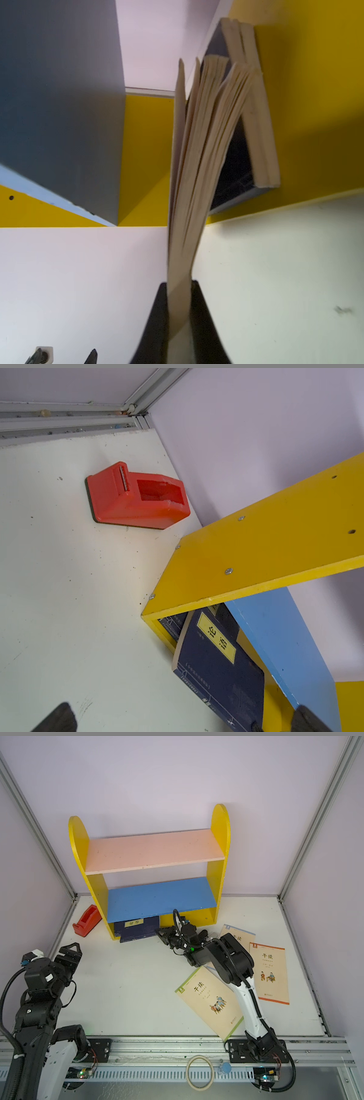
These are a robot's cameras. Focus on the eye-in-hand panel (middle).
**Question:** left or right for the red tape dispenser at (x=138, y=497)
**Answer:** left

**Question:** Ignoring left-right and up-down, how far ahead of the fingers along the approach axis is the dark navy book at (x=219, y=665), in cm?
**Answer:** approximately 21.3 cm

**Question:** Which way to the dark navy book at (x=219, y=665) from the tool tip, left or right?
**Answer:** right

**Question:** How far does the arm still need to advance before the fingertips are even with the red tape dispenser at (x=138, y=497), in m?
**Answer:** approximately 0.298 m

